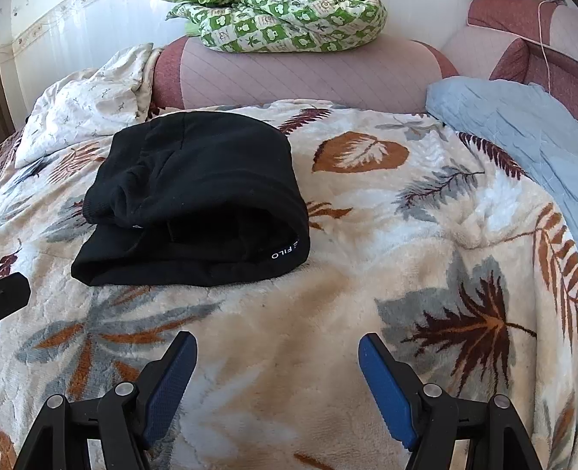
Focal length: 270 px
Farther one, pixel (60, 167) or the pants at (195, 201)?
(1) pixel (60, 167)
(2) the pants at (195, 201)
(1)
distance from pixel (346, 84) to the pants at (195, 201)?
(1) 532 millimeters
(2) 216 millimeters
(3) 339 millimeters
(1)
Which sits further from the lens, pixel (321, 339) or pixel (346, 84)?
(1) pixel (321, 339)
(2) pixel (346, 84)
(2)
